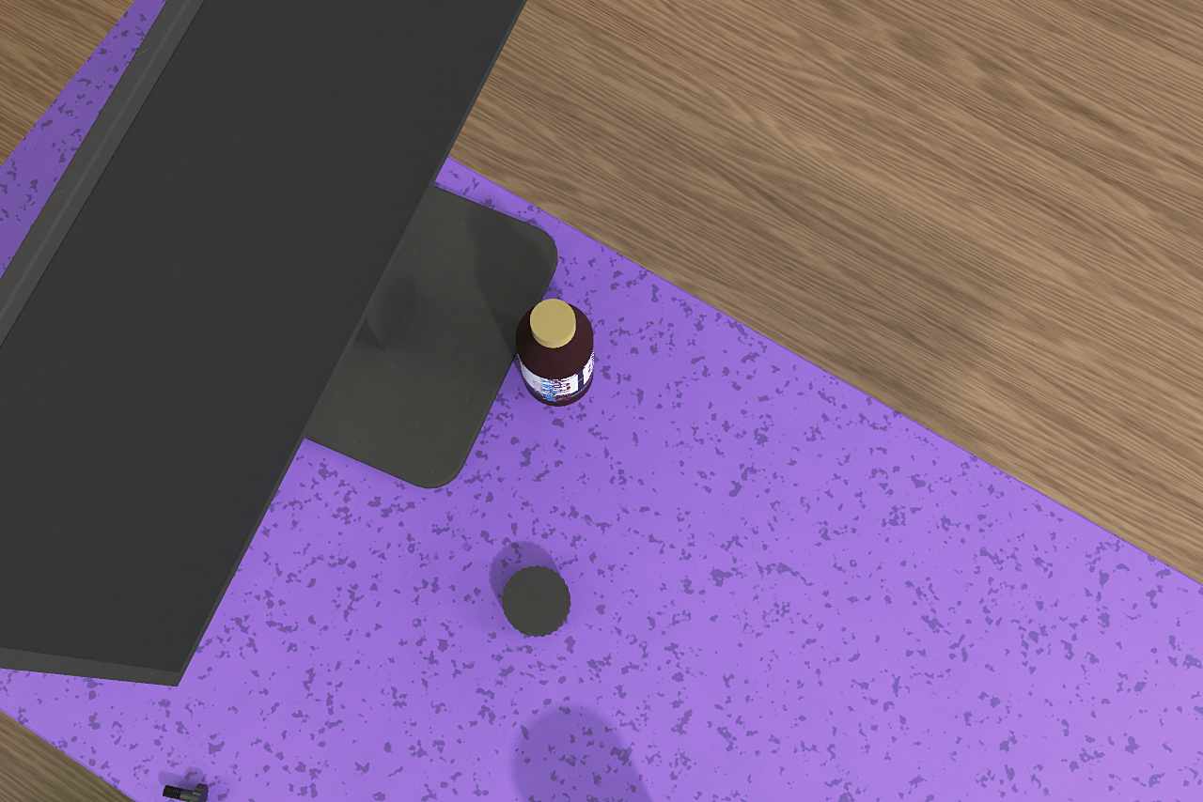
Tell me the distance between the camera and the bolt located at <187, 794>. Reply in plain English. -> About 0.826 meters.
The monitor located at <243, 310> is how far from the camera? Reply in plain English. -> 0.615 meters from the camera.
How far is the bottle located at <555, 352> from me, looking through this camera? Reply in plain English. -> I'd estimate 0.816 meters.
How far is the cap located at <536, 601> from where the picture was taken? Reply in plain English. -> Its depth is about 0.851 meters.
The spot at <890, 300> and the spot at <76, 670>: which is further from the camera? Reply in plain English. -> The spot at <890, 300> is further away.
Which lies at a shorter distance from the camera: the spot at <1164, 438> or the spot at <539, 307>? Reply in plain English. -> Going with the spot at <539, 307>.
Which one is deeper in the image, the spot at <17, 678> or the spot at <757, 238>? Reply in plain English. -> The spot at <757, 238> is further away.
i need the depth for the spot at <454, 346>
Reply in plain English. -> Depth: 0.913 meters.
